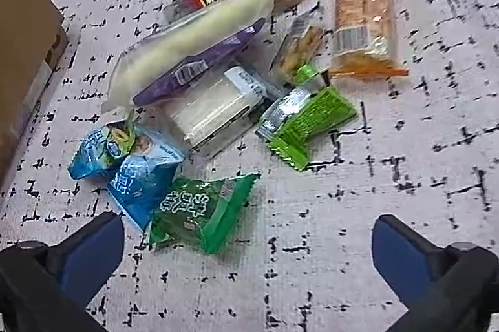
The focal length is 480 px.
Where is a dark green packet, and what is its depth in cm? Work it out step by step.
Location: (200, 213)
Edges: (168, 192), (235, 225)
Size in pixels = √((235 - 168)² + (225 - 192)²) = 75 px
True size ≈ 4.2 cm
Distance from the camera = focal length · true size / size in pixels = 480 · 4.2 / 75 = 26.9 cm
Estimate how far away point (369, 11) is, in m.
0.314
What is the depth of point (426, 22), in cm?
31.3
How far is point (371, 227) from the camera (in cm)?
25.5
